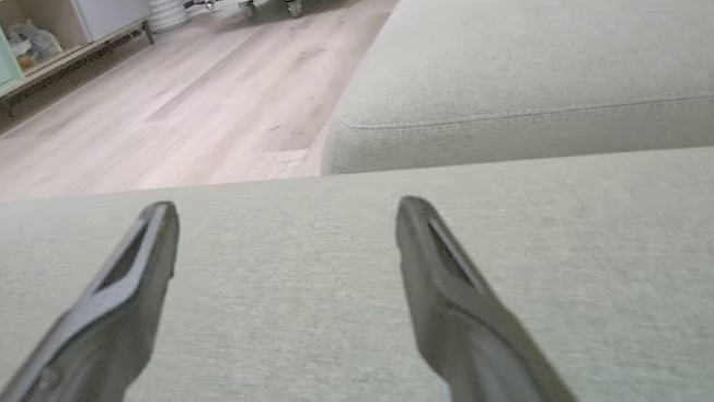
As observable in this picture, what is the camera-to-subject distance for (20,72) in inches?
81.57

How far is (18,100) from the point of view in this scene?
2496 mm

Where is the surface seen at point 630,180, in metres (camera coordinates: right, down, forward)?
(0.136, -0.011, 0.291)

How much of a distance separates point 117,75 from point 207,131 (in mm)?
1230

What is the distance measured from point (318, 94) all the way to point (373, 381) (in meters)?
1.457

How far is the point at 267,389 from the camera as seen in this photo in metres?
0.209

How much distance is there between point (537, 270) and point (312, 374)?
104mm

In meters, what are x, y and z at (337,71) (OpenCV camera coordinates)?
(-0.064, -0.419, 1.739)

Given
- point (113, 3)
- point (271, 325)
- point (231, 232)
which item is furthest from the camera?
point (113, 3)

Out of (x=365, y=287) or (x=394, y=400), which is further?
(x=365, y=287)

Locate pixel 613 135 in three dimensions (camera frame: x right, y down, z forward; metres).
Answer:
(0.205, -0.054, 0.464)

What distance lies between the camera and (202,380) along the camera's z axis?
21.8cm

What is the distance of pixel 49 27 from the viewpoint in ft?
8.011

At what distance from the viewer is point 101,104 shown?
2.074 metres

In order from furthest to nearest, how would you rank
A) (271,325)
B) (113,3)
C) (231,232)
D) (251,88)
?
(113,3) > (251,88) > (231,232) > (271,325)

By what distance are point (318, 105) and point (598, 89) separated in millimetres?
1108

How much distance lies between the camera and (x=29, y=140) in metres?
1.877

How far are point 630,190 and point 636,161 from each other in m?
0.032

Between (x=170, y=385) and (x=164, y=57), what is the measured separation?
2.584 meters

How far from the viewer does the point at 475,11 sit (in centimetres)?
65.4

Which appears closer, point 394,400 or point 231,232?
point 394,400

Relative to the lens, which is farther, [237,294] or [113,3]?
[113,3]

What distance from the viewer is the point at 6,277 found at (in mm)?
323
